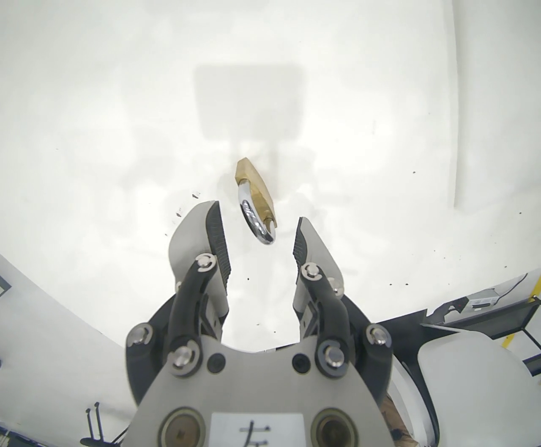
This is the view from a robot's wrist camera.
the spot at (391, 22) camera depth	10.4 centimeters
the spot at (202, 180) camera depth	15.4 centimeters
the spot at (102, 414) camera depth	185.4 centimeters
the spot at (75, 169) camera depth	14.5 centimeters
